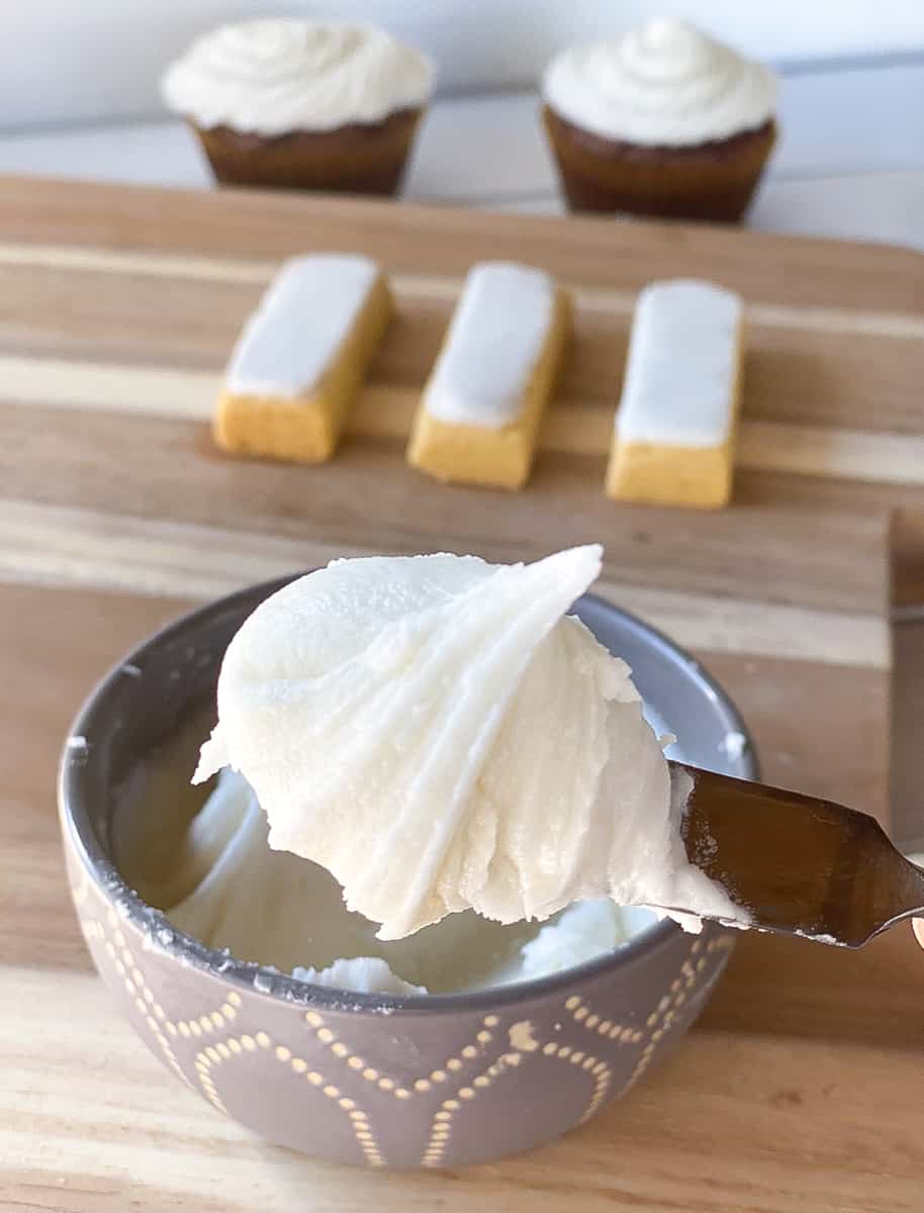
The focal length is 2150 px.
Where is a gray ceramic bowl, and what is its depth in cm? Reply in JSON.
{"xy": [380, 1037], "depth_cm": 32.1}
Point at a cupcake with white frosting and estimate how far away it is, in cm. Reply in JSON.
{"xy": [303, 103], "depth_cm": 64.9}
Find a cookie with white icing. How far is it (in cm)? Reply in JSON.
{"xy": [679, 398], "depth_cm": 52.5}
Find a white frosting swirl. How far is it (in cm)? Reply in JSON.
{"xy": [454, 742], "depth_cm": 31.1}
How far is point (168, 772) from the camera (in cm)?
39.0
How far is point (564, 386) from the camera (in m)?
0.564
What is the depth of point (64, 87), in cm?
78.3
